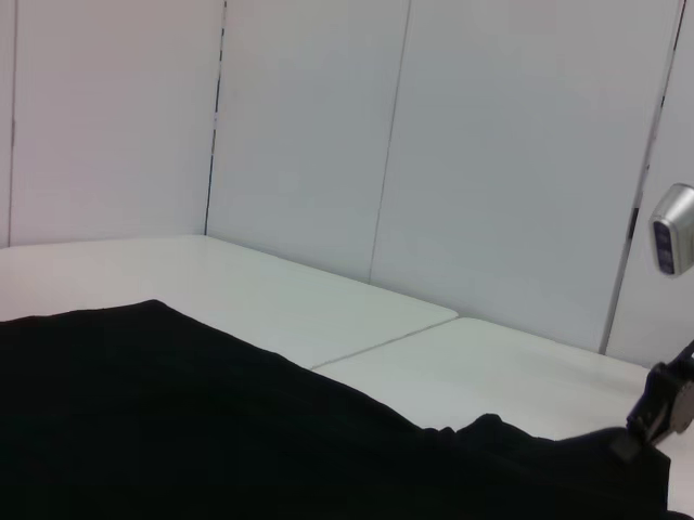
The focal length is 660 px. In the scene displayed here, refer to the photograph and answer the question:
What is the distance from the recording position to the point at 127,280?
90.4 centimetres

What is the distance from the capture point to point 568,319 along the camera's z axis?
0.919m

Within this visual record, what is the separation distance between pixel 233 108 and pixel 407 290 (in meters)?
0.470

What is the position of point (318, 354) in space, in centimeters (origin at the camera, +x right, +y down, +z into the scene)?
(-2.3, 10.1, 73.2)

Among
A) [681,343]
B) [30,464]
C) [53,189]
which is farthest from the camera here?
[53,189]

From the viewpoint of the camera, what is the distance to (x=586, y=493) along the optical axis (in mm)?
472

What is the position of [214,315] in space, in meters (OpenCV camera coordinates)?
(-0.153, 0.063, 0.809)

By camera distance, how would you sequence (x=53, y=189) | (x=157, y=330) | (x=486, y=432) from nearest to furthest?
(x=486, y=432) < (x=157, y=330) < (x=53, y=189)

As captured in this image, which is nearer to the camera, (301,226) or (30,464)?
(30,464)

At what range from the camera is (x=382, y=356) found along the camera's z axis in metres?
0.756

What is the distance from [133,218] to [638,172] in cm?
79.5

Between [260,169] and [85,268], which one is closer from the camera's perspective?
[85,268]

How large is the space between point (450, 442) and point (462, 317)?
1.590ft

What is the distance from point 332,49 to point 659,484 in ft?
2.663

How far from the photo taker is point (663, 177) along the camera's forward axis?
829 millimetres

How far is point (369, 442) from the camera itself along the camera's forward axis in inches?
20.56

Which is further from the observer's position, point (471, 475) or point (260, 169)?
point (260, 169)

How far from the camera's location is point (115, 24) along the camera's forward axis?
40.65 inches

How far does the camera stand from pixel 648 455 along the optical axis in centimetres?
54.0

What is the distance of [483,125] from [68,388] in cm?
66.2

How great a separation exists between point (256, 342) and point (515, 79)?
51.3 cm

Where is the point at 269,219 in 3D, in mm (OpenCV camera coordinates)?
(-127, -82, 1199)

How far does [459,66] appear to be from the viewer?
37.90 inches
